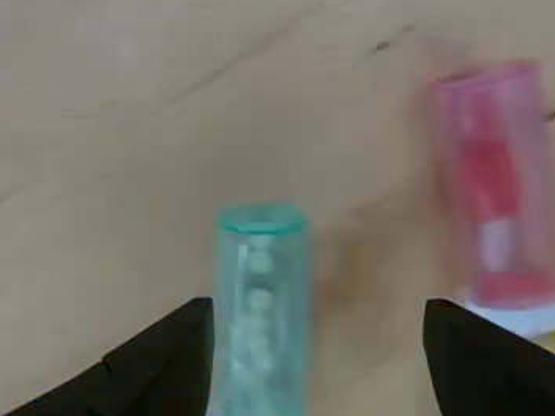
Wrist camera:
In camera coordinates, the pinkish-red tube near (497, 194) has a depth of 14.6 cm.
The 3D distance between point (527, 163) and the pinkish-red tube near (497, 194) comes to 1.2 cm.
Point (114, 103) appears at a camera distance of 13.0 cm.
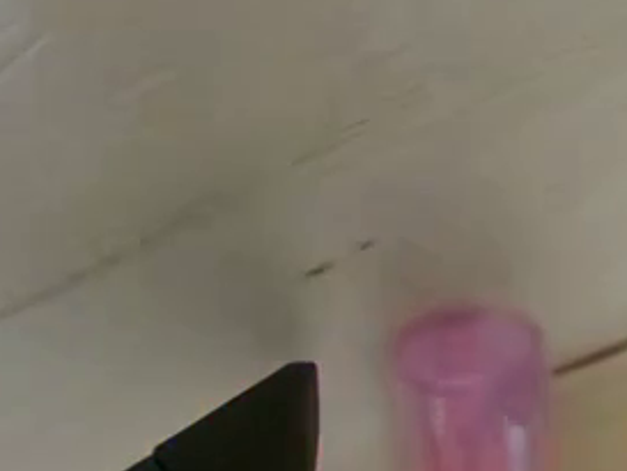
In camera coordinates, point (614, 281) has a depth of 13.6 cm.
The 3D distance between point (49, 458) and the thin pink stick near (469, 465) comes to 7.3 cm.
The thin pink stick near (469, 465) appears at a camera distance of 13.5 cm.
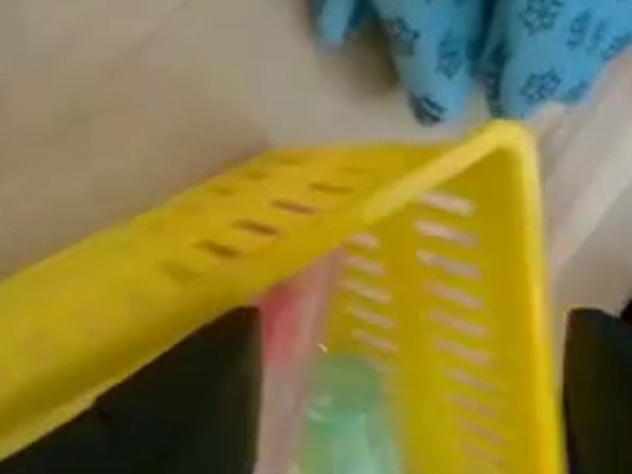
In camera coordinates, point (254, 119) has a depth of 18.6 cm.
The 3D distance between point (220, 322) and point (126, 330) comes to 1.6 cm.
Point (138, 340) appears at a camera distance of 10.6 cm.
